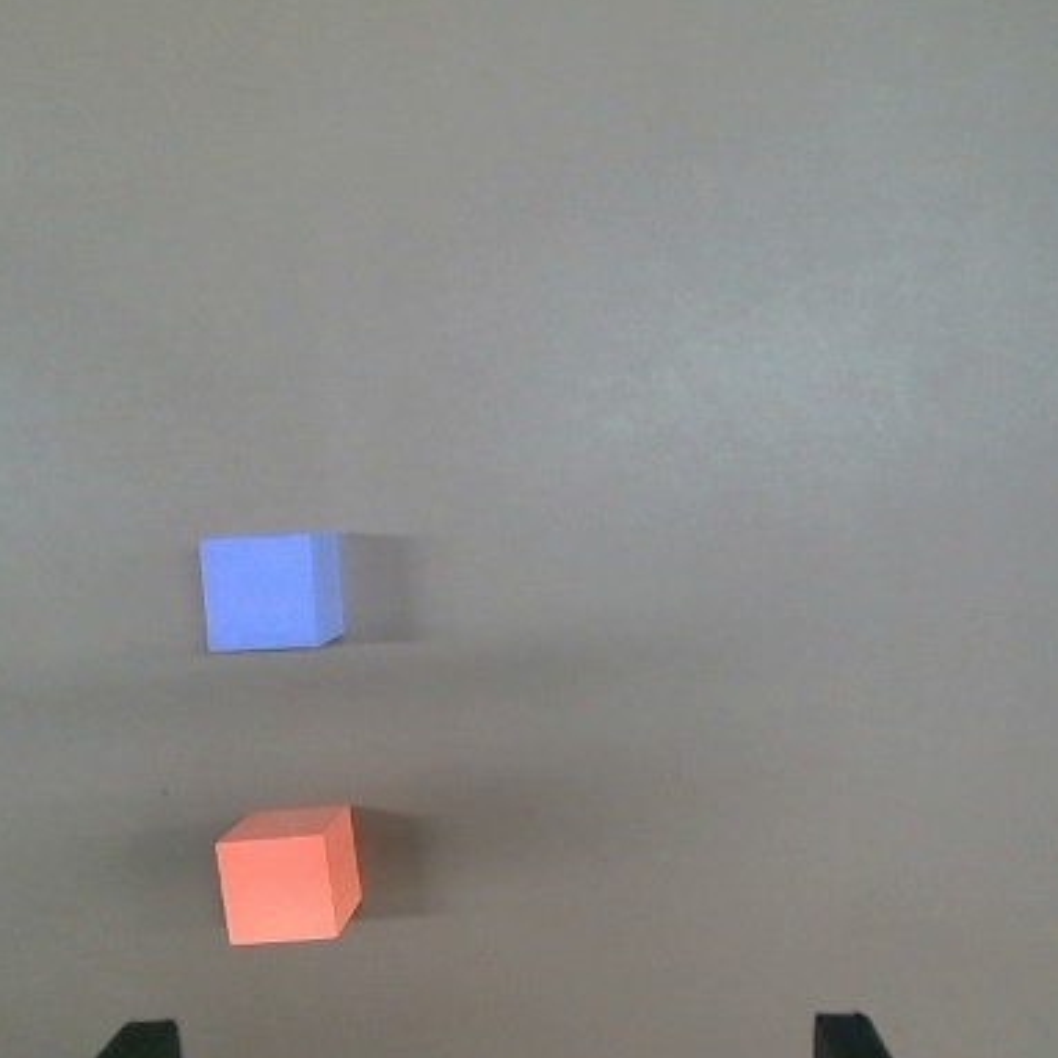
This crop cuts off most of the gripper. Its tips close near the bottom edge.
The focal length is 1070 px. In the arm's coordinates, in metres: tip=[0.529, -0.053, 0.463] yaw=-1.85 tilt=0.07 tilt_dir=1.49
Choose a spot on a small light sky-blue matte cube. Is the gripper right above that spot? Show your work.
Small light sky-blue matte cube: at (272, 587)
Going straight down, the gripper lands at: (596, 644)
Error right in the picture ≈ -0.168 m
Error up in the picture ≈ 0.040 m
Picture right, in the arm's axes = (cos(yaw), sin(yaw)) = (cos(-1.85), sin(-1.85)) = (-0.276, -0.961)
Picture up, in the arm's axes = (-sin(yaw), cos(yaw)) = (0.961, -0.276)
Move = error right × picture right + error up × picture up = -0.168 × (-0.276, -0.961) + 0.040 × (0.961, -0.276) = (0.085, 0.150) m
Goal = tip + move = (0.529, -0.053) + (0.085, 0.150) = (0.614, 0.097) m
Distance to move = √(0.085² + 0.150²) = 0.172 m
Lined up (within 0.02 m)? 0.172 ≥ 0.02, so no
